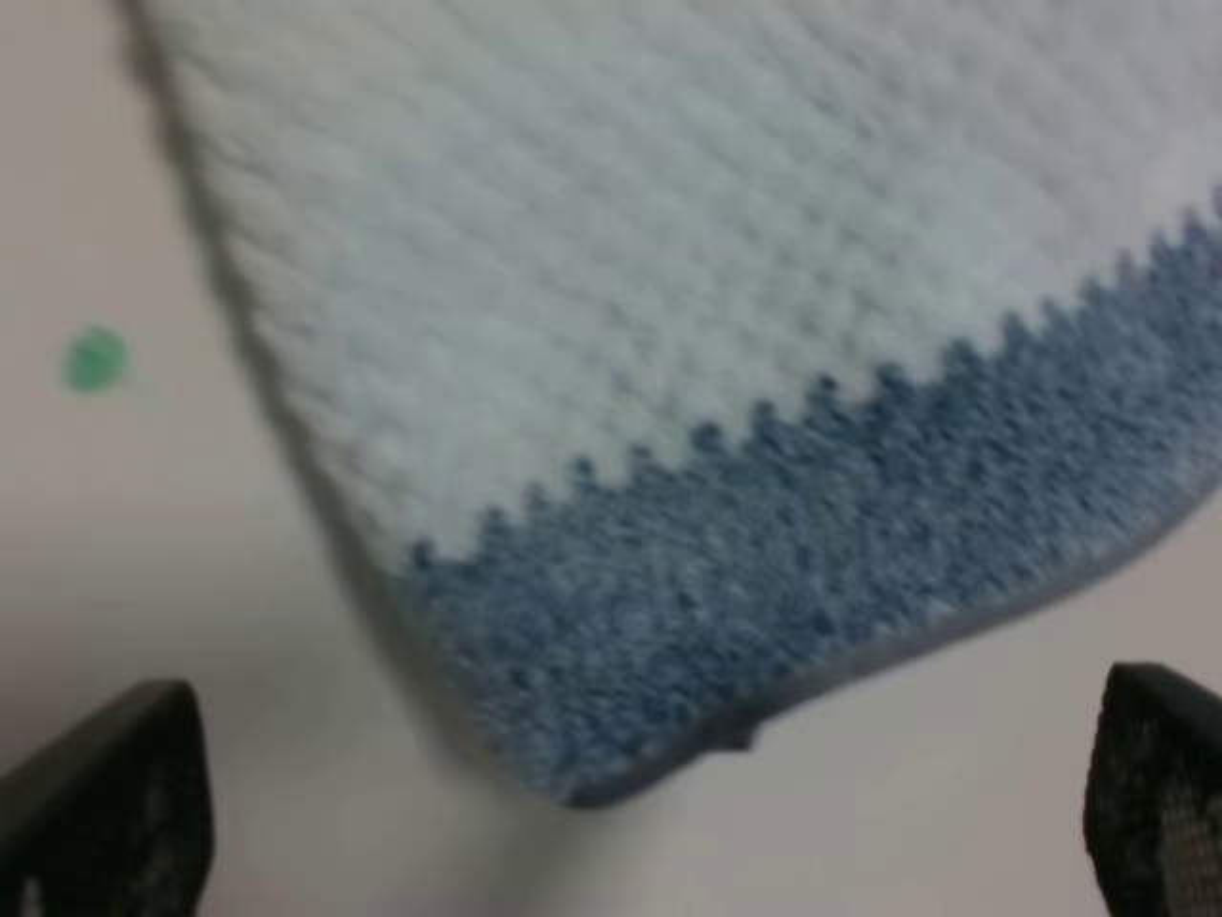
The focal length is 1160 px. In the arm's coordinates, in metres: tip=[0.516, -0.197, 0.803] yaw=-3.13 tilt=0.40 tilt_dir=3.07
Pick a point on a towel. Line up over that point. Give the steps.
Towel: pixel (736, 348)
Spot straight below the gripper: (505, 565)
Offset right in the image ≈ 0.030 m
Offset up in the image ≈ 0.028 m
Image right, in the arm's axes = (cos(yaw), sin(yaw)) = (cos(-3.13), sin(-3.13)) = (-1.000, -0.012)
Image up, in the arm's axes = (-sin(yaw), cos(yaw)) = (0.012, -1.000)
Move = offset right × image right + offset up × image up = 0.030 × (-1.000, -0.012) + 0.028 × (0.012, -1.000) = (-0.030, -0.028) m
Goal = tip + move = (0.516, -0.197) + (-0.030, -0.028) = (0.486, -0.225) m
Distance to move = √((-0.030)² + (-0.028)²) = 0.041 m
Lined up before moving (within 0.02 m)? 0.041 ≥ 0.02, so no
